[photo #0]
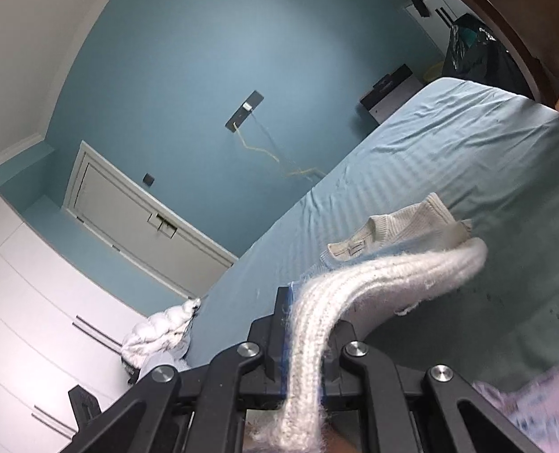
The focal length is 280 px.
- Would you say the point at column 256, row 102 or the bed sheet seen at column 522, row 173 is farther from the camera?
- The point at column 256, row 102.
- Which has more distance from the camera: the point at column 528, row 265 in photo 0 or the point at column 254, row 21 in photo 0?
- The point at column 254, row 21 in photo 0.
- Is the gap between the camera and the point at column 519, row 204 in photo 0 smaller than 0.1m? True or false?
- False.
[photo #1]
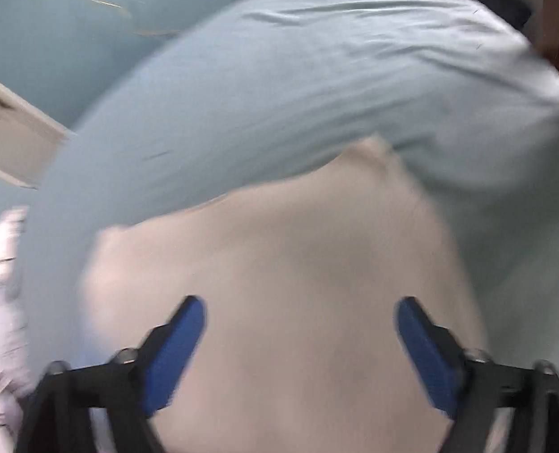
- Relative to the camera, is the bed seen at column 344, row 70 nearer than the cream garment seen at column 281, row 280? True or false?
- False.
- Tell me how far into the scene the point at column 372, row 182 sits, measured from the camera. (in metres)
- 0.24m.
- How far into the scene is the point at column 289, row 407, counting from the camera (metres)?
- 0.21m.
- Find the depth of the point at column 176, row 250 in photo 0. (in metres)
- 2.24m.
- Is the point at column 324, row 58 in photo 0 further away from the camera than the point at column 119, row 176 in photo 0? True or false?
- False.
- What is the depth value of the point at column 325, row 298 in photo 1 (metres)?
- 0.24m.
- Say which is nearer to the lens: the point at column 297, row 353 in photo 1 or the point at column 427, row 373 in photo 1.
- The point at column 427, row 373 in photo 1.
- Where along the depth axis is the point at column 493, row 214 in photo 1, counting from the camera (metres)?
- 0.19m.
